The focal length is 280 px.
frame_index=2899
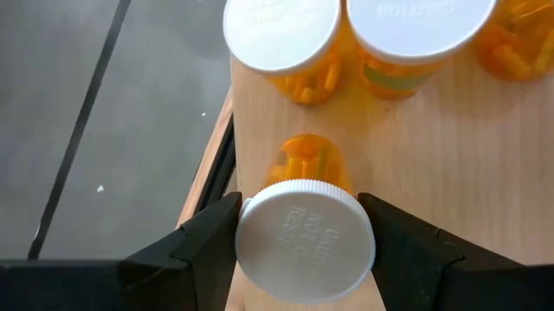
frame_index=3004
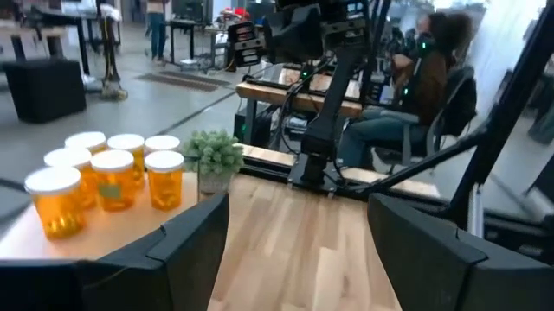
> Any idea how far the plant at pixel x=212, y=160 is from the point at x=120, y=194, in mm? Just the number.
269
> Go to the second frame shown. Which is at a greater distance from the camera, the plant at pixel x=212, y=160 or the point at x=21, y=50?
point at x=21, y=50
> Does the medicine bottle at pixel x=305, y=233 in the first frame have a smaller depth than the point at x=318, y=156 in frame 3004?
yep
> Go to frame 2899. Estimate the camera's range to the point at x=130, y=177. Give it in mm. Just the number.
1275
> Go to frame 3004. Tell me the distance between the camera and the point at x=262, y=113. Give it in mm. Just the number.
2208
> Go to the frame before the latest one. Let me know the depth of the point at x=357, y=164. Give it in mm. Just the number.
147
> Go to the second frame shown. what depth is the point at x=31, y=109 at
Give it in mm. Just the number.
2740
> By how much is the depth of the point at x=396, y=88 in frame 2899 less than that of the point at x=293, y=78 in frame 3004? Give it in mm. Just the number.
1944
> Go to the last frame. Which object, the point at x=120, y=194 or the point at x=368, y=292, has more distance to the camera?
point at x=368, y=292
